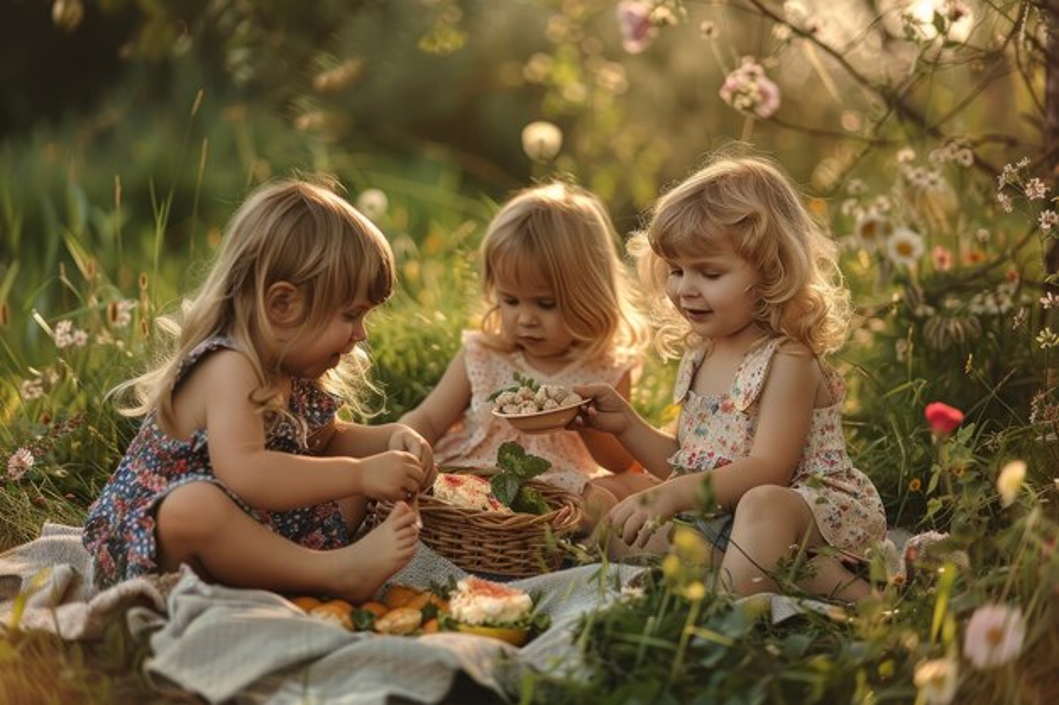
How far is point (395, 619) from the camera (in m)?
2.982
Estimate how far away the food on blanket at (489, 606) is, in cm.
295.7
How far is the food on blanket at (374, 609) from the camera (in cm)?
311.3
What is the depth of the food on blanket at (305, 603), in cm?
309.6
